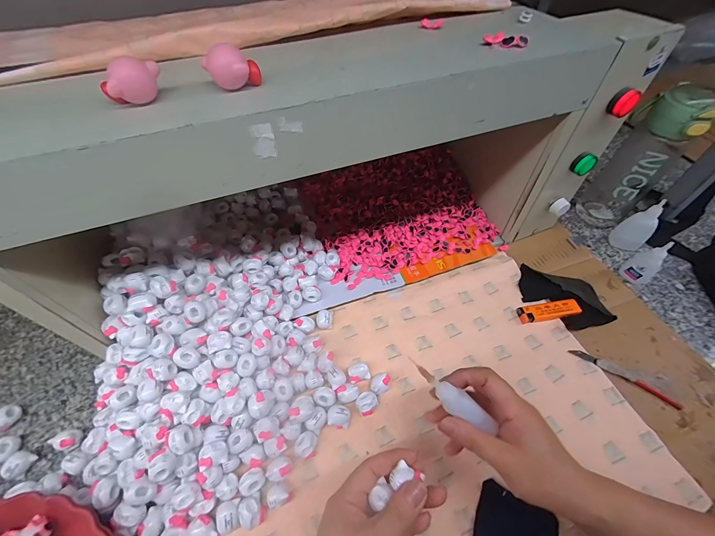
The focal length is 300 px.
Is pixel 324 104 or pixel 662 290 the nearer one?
pixel 324 104

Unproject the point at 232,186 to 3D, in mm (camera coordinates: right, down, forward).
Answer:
(-102, -67, 247)

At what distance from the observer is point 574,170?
39.4 cm

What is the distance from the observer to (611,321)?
40.3 centimetres

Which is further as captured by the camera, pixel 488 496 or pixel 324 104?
pixel 488 496

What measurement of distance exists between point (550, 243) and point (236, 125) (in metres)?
0.484

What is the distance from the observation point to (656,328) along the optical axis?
40.0cm

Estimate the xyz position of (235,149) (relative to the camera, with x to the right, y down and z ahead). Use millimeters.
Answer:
(-91, -89, 227)

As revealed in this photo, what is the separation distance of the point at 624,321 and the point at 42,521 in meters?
0.672

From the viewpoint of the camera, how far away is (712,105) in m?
0.336

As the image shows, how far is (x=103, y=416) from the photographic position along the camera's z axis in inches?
13.17

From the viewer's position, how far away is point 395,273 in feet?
1.469

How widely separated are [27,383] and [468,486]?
20.99 inches

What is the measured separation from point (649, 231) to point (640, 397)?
0.841ft

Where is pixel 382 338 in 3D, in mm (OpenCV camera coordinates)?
(33, 95, 406)

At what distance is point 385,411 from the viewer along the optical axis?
1.146ft

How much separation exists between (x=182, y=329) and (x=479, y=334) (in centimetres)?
36.1

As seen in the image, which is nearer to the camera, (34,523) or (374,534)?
(374,534)

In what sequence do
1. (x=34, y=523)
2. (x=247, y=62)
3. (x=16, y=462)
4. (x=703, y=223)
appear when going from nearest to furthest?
1. (x=247, y=62)
2. (x=34, y=523)
3. (x=16, y=462)
4. (x=703, y=223)

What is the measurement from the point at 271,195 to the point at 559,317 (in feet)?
1.576

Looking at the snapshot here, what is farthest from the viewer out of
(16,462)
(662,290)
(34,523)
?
(662,290)

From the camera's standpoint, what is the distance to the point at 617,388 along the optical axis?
35.8cm

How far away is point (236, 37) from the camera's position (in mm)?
283
